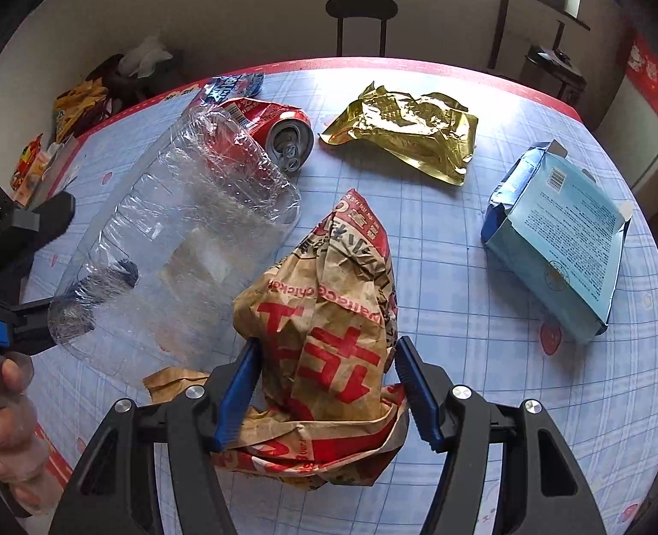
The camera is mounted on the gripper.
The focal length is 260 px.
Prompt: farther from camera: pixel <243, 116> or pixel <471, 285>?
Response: pixel <243, 116>

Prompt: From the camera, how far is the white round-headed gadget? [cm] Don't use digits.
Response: no white round-headed gadget visible

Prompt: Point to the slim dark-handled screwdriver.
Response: no slim dark-handled screwdriver in this image

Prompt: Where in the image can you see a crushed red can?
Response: <277, 129>

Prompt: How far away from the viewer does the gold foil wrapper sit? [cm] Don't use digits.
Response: twenty centimetres

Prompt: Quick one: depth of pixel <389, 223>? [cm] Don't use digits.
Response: nineteen centimetres

